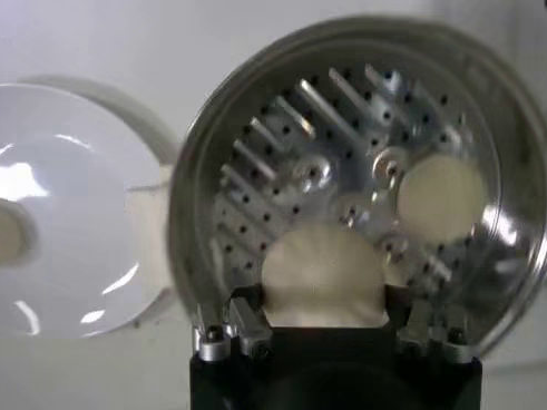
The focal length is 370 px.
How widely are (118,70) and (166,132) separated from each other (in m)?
0.081

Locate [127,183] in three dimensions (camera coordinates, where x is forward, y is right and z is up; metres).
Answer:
(0.433, -0.166, 0.025)

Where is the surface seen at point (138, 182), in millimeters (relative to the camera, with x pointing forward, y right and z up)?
(436, -154, 26)

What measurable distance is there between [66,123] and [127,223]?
129mm

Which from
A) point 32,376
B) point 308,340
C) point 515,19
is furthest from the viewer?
point 32,376

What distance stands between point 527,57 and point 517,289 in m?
0.301

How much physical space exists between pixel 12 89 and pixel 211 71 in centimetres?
21.4

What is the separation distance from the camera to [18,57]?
1.366 feet

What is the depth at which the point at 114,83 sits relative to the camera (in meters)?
0.420

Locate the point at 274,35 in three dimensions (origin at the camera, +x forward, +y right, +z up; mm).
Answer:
(405, 2, 188)

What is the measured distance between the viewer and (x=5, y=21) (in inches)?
16.08

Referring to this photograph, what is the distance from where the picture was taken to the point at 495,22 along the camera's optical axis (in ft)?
1.322

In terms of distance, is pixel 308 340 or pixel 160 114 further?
pixel 160 114

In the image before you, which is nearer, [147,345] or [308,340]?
[308,340]

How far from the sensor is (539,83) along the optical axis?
42.0 centimetres

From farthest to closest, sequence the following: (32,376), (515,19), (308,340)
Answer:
1. (32,376)
2. (515,19)
3. (308,340)

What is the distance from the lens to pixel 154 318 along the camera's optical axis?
0.488 meters

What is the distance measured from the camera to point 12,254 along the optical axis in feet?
1.503

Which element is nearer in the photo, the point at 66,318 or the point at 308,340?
the point at 308,340

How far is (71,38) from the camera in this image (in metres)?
0.411

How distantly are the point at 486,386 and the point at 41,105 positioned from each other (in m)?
0.714

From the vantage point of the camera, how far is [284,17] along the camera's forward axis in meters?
0.400

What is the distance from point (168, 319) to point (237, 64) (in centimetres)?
33.0
